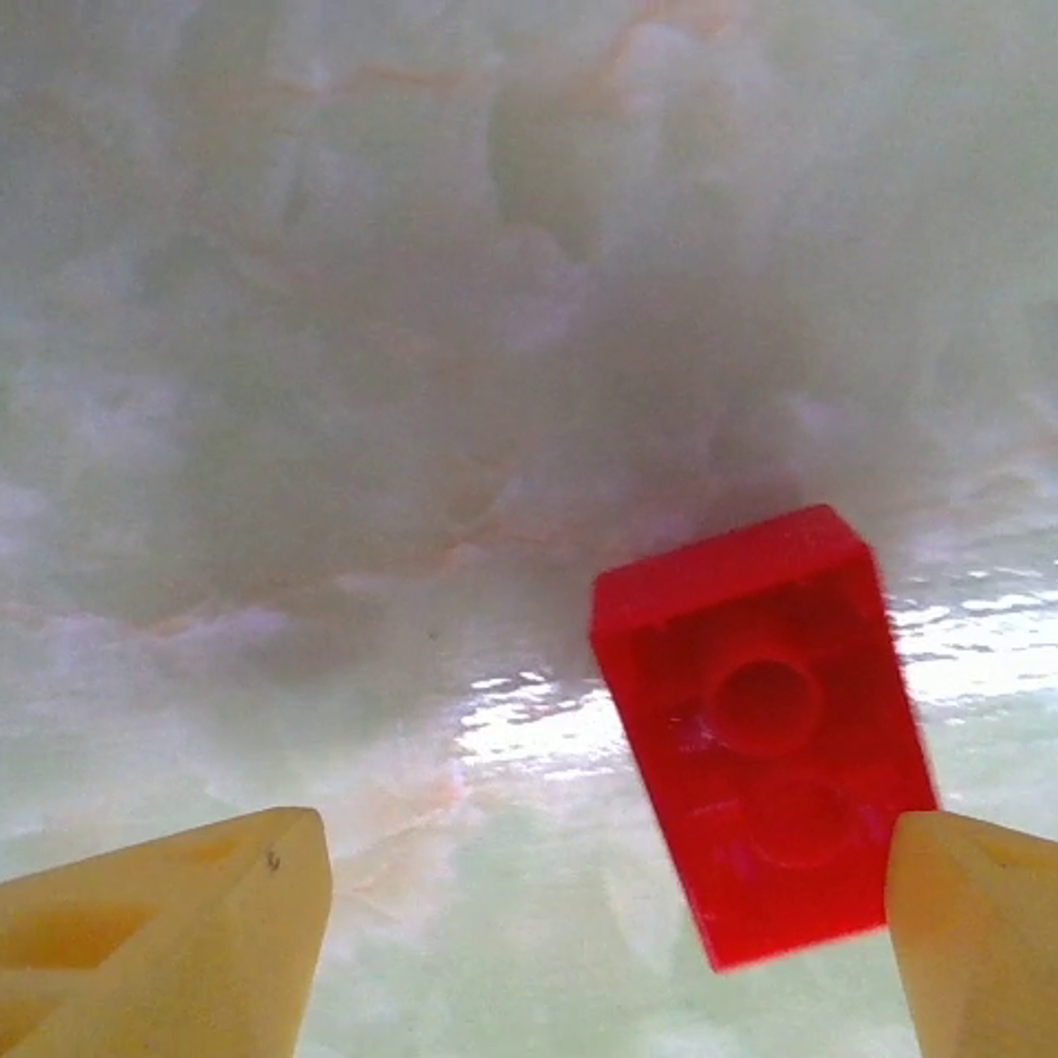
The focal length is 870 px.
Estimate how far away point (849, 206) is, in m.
0.10
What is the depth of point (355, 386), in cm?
11.0
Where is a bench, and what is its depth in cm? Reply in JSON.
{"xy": [223, 441], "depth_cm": 11.2}
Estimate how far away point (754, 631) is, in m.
0.10
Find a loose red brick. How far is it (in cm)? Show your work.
Pixel: (763, 763)
Edges: (713, 539), (837, 937)
Size in the image = √((837 - 713)² + (937 - 539)²) = 417 px
True size ≈ 5.1 cm
Distance from the camera = focal length × true size / size in the image = 870 × 5.1 / 417 = 10.6 cm
